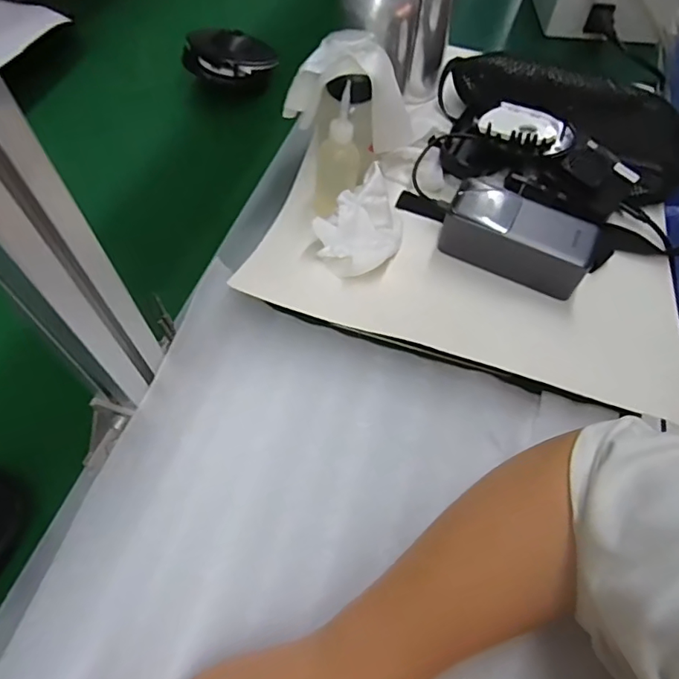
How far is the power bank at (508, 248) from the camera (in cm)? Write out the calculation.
Edge pixels: (445, 214), (589, 270)
Actual span ~ 13.9 cm
Span in pixels = sqrt((589 - 445)**2 + (270 - 214)**2) = 155 px
Focal length ~ 510 px
Depth = focal length * actual span / span in pixels = 510 * 13.9 / 155 = 45.7 cm
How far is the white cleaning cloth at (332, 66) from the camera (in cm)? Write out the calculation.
Edge pixels: (282, 114), (408, 115)
Actual span ~ 11.2 cm
Span in pixels = sqrt((408 - 282)**2 + (115 - 114)**2) = 126 px
Depth = focal length * actual span / span in pixels = 510 * 11.2 / 126 = 45.3 cm
